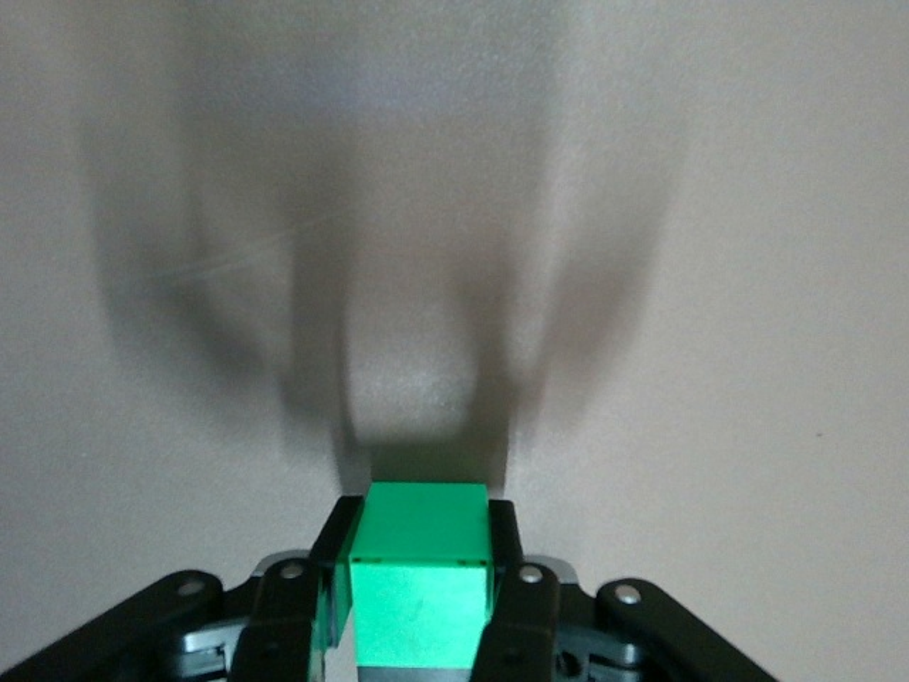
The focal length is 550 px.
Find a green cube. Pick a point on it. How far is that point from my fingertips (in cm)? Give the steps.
Where the fingertips would meet: at (424, 555), depth ≈ 16.4 cm
Green cube: at (415, 590), depth ≈ 12.2 cm
Ahead = object depth - fingertip depth = 12.2 - 16.4 = -4.2 cm
Right of the fingertips ≈ 0.1 cm
Down from the fingertips ≈ -0.8 cm
Straight-line distance = sqrt(ahead^2 + right^2 + down^2) = sqrt((-4.2)^2 + 0.1^2 + (-0.8)^2) = 4.3 cm
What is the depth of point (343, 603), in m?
0.132
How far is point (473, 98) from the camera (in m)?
0.127
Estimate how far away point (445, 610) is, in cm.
12.3
